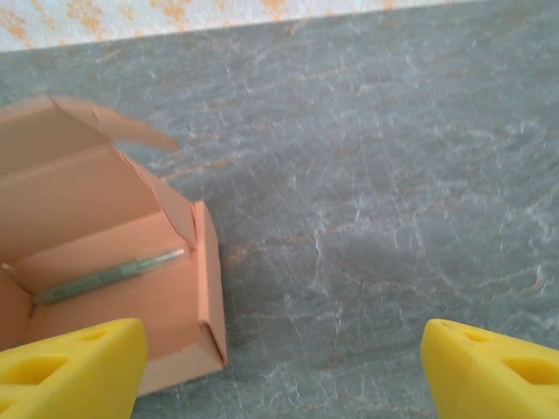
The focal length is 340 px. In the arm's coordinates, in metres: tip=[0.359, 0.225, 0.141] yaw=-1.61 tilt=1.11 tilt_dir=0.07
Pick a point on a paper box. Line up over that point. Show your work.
Paper box: pixel (84, 211)
Spot straight below the gripper: (330, 398)
Offset right in the picture ≈ -0.133 m
Offset up in the picture ≈ 0.093 m
Picture right, in the arm's axes = (cos(yaw), sin(yaw)) = (cos(-1.61), sin(-1.61)) = (-0.039, -0.999)
Picture up, in the arm's axes = (-sin(yaw), cos(yaw)) = (0.999, -0.039)
Move = offset right × picture right + offset up × picture up = -0.133 × (-0.039, -0.999) + 0.093 × (0.999, -0.039) = (0.098, 0.129) m
Goal = tip + move = (0.359, 0.225) + (0.098, 0.129) = (0.457, 0.354) m
Distance to move = √(0.098² + 0.129²) = 0.162 m
Lined up to begin with (within 0.02 m)? 0.162 ≥ 0.02, so no
